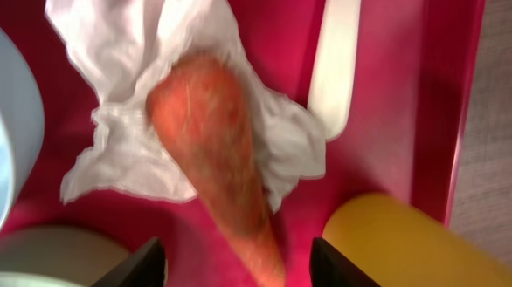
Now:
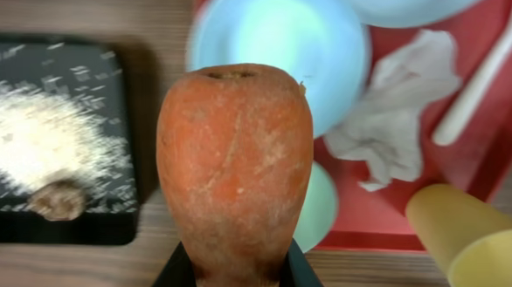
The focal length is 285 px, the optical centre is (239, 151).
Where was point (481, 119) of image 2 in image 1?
[380, 71]
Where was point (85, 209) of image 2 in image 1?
out of view
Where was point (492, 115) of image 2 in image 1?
[395, 60]
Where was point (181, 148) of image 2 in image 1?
moved
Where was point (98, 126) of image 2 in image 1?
out of view
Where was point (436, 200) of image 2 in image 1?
[348, 237]
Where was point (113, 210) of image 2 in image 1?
out of view
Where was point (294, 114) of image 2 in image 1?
moved
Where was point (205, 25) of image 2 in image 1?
out of view
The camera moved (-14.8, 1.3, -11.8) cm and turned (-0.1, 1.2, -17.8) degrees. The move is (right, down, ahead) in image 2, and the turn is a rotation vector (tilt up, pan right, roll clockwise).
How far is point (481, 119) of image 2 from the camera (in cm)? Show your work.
Match in image 1: (380, 71)
Lens distortion: small
Corrected for the turn = (380, 71) rotated by (0.1, -1.2, 17.8) degrees = (390, 117)
Shift in x = 390 - 481 = -91 px
Pixels from centre = 390 - 239 = 151 px
Depth = (focal length * move right - pixels from centre * move ahead) / shift = (285 * (-14.8) - 151 * (-11.8)) / (-91) = (-4218 - (-1781.8)) / (-91) = -2436.2 / (-91) = 26.8 cm
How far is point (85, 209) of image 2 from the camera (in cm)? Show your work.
Match in image 1: out of view, so can't triangulate
Depth ≈ 28.9 cm
